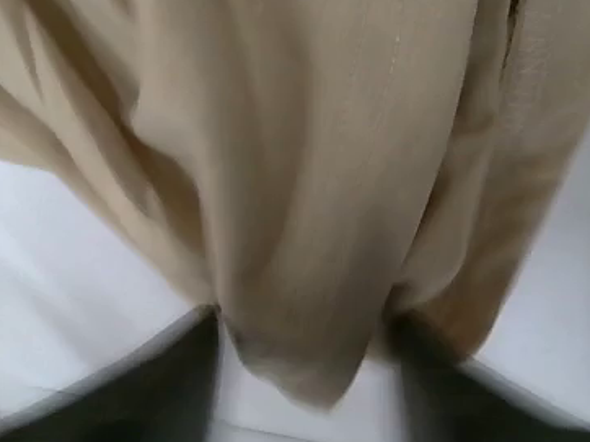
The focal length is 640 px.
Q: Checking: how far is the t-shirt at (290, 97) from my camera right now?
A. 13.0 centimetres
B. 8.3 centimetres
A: A
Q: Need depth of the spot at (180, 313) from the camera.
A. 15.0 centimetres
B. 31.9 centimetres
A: B
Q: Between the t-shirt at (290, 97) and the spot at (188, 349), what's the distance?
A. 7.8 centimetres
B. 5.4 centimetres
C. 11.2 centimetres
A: B
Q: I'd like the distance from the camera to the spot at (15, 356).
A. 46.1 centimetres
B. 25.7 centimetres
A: A
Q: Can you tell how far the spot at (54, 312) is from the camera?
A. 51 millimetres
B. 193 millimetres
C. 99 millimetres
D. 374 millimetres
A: D
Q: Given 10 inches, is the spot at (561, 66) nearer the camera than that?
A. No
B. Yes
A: B
